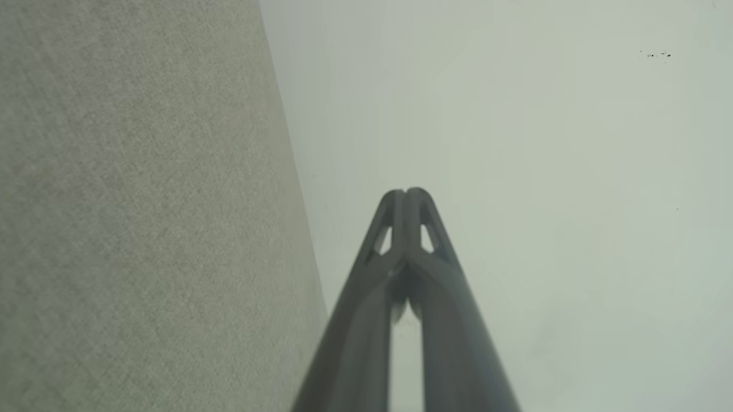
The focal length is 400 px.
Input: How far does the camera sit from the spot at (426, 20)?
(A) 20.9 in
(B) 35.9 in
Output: (A) 20.9 in
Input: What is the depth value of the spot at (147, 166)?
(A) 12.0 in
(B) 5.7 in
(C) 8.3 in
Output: (C) 8.3 in
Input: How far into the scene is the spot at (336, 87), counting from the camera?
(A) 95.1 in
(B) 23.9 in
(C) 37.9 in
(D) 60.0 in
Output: (B) 23.9 in
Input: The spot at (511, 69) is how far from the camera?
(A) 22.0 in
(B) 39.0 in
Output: (A) 22.0 in
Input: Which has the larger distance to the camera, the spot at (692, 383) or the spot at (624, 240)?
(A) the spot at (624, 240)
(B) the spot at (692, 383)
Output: (B) the spot at (692, 383)
